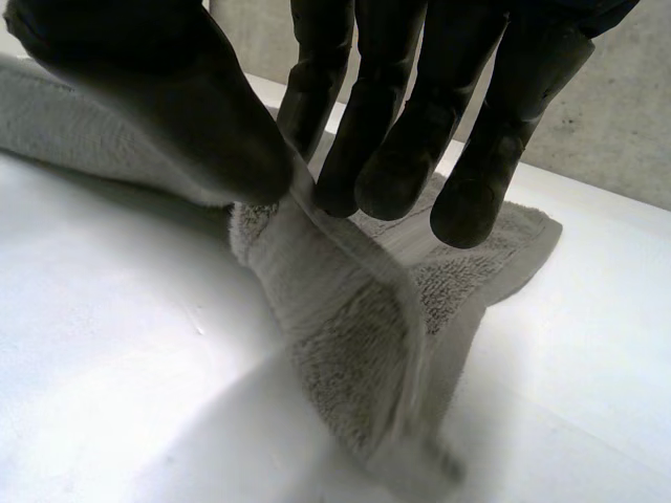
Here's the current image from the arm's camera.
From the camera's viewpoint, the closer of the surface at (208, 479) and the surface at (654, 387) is the surface at (208, 479).
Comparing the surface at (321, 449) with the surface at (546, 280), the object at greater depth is the surface at (546, 280).
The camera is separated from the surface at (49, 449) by 5.1 inches.
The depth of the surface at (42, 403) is 5.5 inches.
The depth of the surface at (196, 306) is 7.7 inches.
